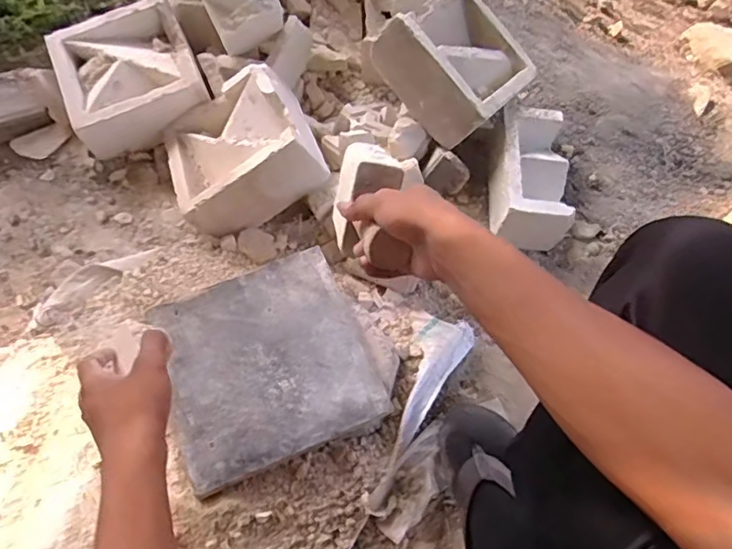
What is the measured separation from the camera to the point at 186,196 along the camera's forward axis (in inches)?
31.86

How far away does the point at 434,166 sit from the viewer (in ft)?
2.841

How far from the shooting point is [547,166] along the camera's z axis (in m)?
0.828

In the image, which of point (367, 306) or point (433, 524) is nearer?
point (433, 524)

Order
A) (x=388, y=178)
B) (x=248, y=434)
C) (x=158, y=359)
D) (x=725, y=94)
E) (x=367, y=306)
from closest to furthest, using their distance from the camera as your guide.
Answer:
(x=158, y=359)
(x=388, y=178)
(x=248, y=434)
(x=367, y=306)
(x=725, y=94)

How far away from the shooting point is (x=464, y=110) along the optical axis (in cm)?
82.7

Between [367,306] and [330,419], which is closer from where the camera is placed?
[330,419]

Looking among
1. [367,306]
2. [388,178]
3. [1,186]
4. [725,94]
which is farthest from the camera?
[725,94]

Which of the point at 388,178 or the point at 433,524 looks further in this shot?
the point at 433,524

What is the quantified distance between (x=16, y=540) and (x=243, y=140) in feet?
1.810

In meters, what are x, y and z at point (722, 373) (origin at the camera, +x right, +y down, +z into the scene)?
(0.219, 0.061, 0.339)

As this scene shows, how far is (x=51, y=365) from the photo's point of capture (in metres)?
0.723

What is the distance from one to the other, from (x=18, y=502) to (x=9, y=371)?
0.172 metres

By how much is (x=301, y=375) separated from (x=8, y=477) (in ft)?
1.128

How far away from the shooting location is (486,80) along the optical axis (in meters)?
0.866

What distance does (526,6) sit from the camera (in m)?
1.111

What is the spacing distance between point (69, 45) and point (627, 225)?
0.921 metres

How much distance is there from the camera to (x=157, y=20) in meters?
0.920

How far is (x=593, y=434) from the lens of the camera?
12.96 inches

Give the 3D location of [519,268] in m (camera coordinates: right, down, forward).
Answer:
(0.105, -0.004, 0.380)

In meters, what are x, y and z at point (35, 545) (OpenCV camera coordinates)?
(-0.347, 0.285, 0.599)

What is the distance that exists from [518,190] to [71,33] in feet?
2.401

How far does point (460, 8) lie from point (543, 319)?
0.698m
